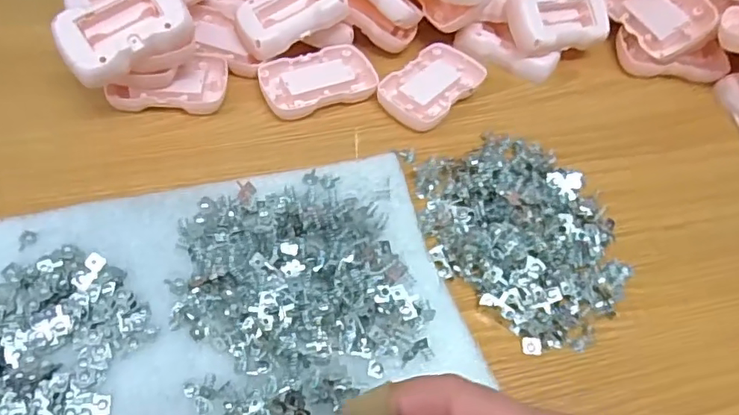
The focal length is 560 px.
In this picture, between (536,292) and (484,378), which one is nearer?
(484,378)

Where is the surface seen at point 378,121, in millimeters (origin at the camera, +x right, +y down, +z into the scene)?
(6, -67, 436)

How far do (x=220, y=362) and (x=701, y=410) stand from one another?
0.27 metres

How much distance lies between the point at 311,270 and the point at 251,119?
0.15 metres

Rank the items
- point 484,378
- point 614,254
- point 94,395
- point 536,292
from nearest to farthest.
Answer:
point 94,395 → point 484,378 → point 536,292 → point 614,254

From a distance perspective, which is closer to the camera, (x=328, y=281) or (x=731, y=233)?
(x=328, y=281)

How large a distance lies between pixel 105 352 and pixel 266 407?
0.09 meters

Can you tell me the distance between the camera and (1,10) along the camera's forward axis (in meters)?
0.49

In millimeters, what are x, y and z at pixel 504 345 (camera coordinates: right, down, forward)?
(80, 83, 347)

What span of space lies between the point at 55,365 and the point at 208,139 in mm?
186

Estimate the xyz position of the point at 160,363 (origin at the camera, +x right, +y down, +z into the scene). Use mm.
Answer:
(-113, 84, 296)

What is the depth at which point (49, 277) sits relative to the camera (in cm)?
31.0

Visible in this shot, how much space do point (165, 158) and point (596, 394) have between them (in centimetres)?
31.4

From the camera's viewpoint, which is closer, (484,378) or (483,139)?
(484,378)

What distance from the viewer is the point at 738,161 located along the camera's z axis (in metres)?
0.48

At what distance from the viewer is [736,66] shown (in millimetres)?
511

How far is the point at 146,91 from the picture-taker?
0.40m

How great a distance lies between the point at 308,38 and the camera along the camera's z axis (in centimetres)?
45.6

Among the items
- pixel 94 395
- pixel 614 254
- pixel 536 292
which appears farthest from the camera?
pixel 614 254

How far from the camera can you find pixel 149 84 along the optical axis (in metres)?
0.40

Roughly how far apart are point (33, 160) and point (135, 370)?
189 mm

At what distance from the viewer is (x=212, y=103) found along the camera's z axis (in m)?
0.42

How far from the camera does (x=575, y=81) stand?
507 millimetres
